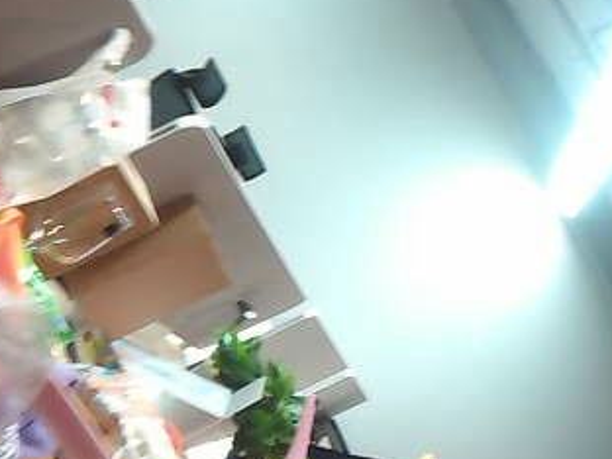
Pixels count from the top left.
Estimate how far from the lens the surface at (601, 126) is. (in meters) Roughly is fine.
Depth: 4.4 m.

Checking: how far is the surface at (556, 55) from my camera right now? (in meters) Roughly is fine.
Around 5.1 m.

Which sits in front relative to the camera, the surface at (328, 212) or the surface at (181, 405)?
Looks like the surface at (181, 405).

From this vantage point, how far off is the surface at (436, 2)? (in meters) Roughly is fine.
Somewhere near 5.4 m.

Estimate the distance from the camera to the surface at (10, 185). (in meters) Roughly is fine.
About 0.9 m.

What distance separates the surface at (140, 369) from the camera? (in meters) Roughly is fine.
About 1.4 m from the camera.

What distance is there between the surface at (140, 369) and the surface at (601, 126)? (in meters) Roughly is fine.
Approximately 3.5 m.

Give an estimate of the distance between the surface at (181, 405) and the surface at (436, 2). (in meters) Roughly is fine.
Close to 4.4 m.

